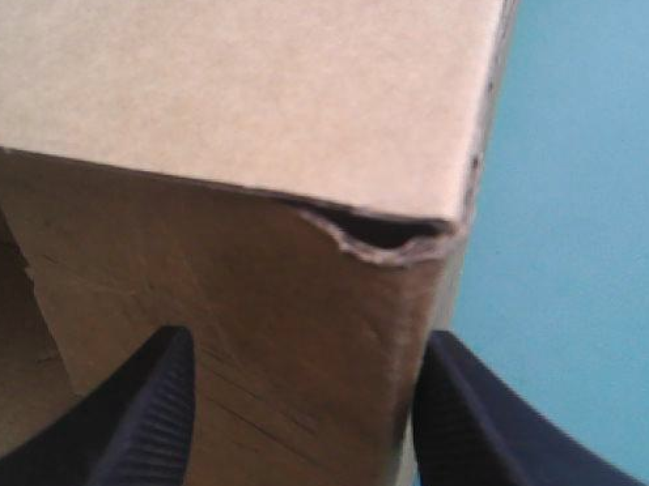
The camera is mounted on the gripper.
How much distance separates the camera from the box wall seen at (206, 38)? Reply in plain English.
It's 11.7 cm away.
Range to pixel (395, 8)? Reply in plain English.
11.7 cm.
distance camera pixel (134, 269)
Reply in plain English.
About 12.4 cm from the camera.
how much deeper in the frame is pixel (473, 346) than pixel (276, 115)
Reply in plain English.
18.3 cm.
In the actual world, pixel (601, 180) is how far from the box wall seen at (206, 38)? Reply in plain English.
I get 26.5 cm.
